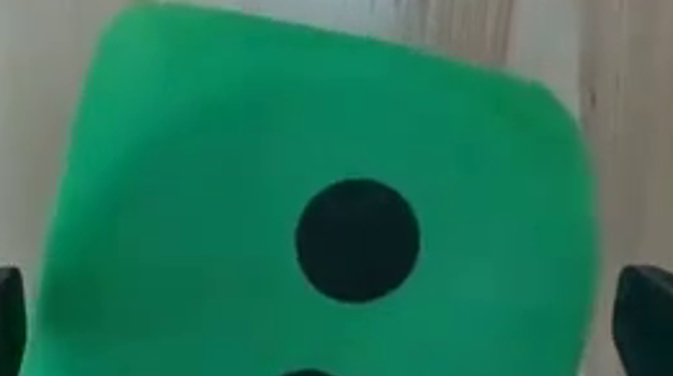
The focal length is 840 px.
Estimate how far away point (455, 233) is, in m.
0.112
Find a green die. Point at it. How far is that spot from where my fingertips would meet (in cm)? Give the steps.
Where the fingertips would meet: pixel (326, 298), depth ≈ 11.0 cm
Green die: pixel (308, 325), depth ≈ 11.1 cm
Ahead = object depth - fingertip depth = 11.1 - 11.0 = 0.1 cm
Right of the fingertips ≈ -0.2 cm
Down from the fingertips ≈ 0.4 cm
Total distance = √(ahead² + right² + down²) = √(0.1² + (-0.2)² + 0.4²) = 0.5 cm
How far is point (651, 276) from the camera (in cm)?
10.3
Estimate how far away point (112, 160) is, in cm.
11.1
